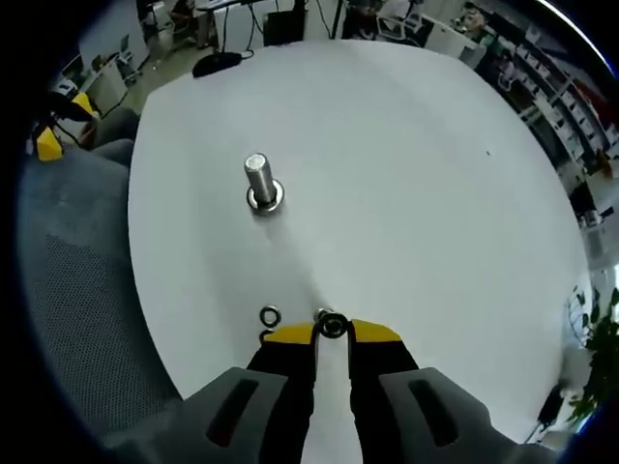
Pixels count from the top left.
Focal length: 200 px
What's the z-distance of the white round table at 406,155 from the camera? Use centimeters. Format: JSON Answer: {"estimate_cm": 24.3}
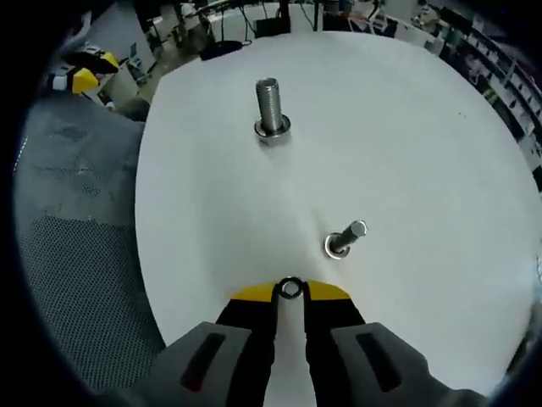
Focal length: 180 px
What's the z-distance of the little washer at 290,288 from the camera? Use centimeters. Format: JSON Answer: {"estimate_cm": 12.1}
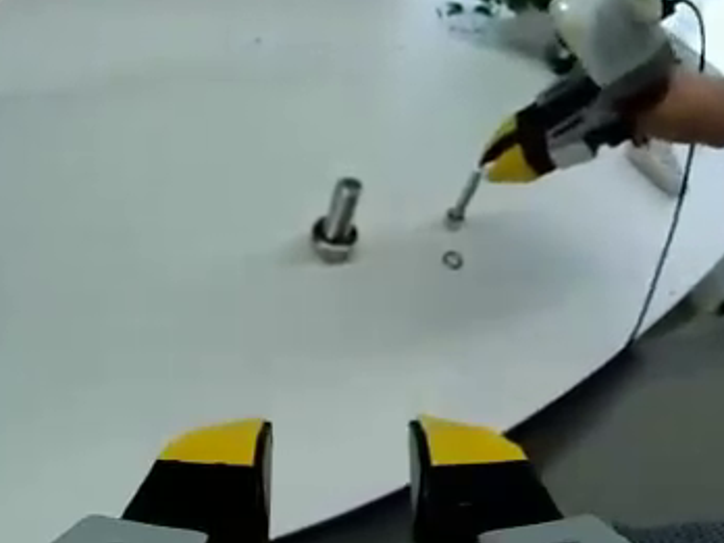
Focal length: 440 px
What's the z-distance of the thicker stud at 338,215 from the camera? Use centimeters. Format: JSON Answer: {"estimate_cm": 32.4}
